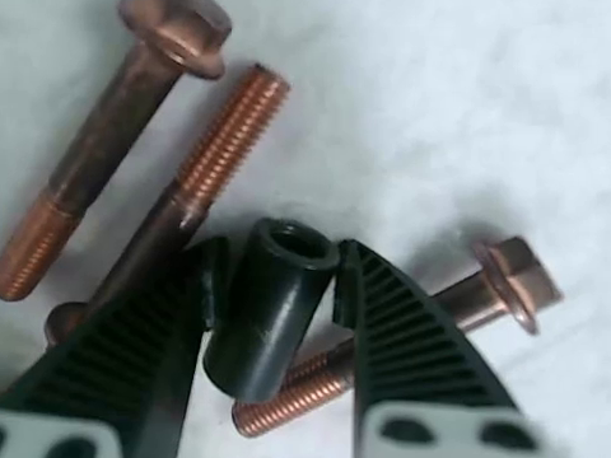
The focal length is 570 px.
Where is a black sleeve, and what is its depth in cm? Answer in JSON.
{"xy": [271, 309], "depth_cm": 11.9}
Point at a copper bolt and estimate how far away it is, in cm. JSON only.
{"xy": [488, 293], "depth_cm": 12.5}
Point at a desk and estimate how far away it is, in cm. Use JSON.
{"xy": [483, 15], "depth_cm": 11.7}
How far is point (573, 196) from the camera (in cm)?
12.8
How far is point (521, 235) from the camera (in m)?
0.123
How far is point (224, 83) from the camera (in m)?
0.123
